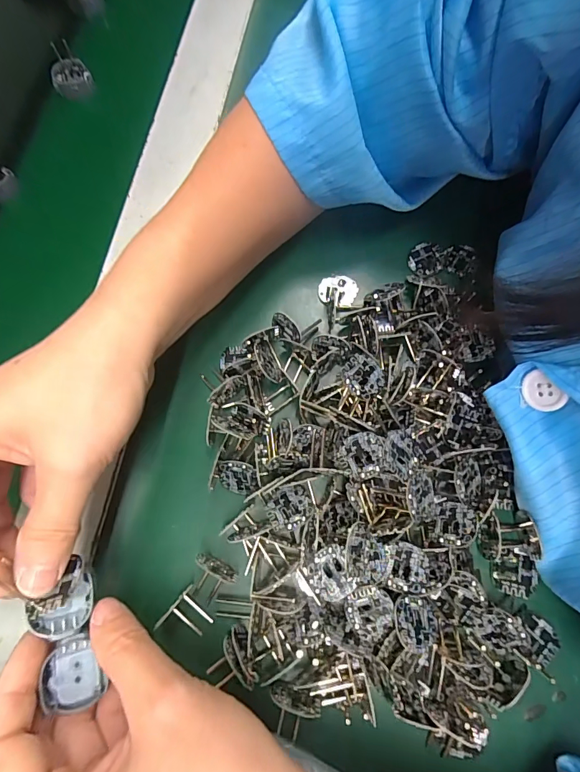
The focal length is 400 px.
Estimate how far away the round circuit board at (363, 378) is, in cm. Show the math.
Endpoints: (363, 353), (363, 398)
Actual size ≈ 2.4 cm
Size in the image = 398 − 353 = 45 px
Depth = focal length × actual size ÷ size in the image = 400 × 2.4 ÷ 45 = 21.3 cm
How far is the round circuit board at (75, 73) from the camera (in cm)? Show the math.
Endpoints: (50, 42), (91, 95)
Actual size ≈ 5.3 cm
Size in the image = √((91 − 50)² + (95 − 42)²) = 67 px
Depth = focal length × actual size ÷ size in the image = 400 × 5.3 ÷ 67 = 31.6 cm
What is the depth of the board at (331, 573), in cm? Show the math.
Endpoints: (320, 549), (338, 602)
Actual size ≈ 2.6 cm
Size in the image = √((338 − 320)² + (602 − 549)²) = 56 px
Depth = focal length × actual size ÷ size in the image = 400 × 2.6 ÷ 56 = 18.6 cm
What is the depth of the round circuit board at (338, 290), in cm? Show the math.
Endpoints: (317, 291), (359, 291)
Actual size ≈ 2.6 cm
Size in the image = 359 − 317 = 42 px
Depth = focal length × actual size ÷ size in the image = 400 × 2.6 ÷ 42 = 24.8 cm
